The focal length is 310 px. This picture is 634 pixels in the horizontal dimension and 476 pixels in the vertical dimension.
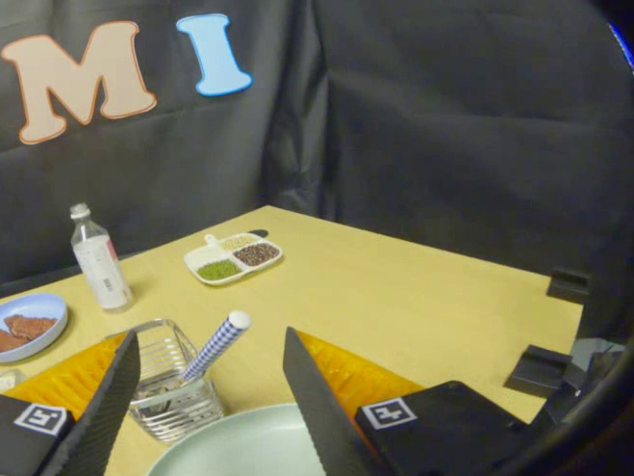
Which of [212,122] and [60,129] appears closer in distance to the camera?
[60,129]

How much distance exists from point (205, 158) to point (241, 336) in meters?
0.618

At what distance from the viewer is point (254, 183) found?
905mm

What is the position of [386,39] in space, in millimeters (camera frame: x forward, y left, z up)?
(776, -276, 669)

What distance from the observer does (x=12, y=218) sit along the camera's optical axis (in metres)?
0.476

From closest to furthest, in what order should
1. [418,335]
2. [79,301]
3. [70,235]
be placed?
[418,335]
[79,301]
[70,235]

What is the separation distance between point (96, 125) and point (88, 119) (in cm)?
3.0

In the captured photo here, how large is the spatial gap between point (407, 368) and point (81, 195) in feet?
2.518

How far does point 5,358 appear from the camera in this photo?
0.239m

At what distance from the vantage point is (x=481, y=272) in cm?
45.1

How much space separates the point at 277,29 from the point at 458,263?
0.923 meters

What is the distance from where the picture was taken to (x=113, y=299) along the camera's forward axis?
405 millimetres

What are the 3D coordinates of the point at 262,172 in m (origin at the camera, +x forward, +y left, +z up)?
(0.931, 0.162, 0.226)

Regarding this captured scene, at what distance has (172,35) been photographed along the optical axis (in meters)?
0.617

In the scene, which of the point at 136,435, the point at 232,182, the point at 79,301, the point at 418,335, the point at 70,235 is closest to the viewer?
the point at 136,435

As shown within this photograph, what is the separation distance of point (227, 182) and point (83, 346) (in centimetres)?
64.4

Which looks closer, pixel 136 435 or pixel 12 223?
pixel 136 435

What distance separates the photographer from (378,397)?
0.096 metres

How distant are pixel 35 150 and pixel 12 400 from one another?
747mm

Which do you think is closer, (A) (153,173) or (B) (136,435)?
(B) (136,435)

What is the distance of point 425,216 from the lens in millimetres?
965

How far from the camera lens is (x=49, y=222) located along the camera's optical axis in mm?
547

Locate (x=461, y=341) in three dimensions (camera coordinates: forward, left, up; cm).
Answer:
(32.5, -18.0, -13.6)
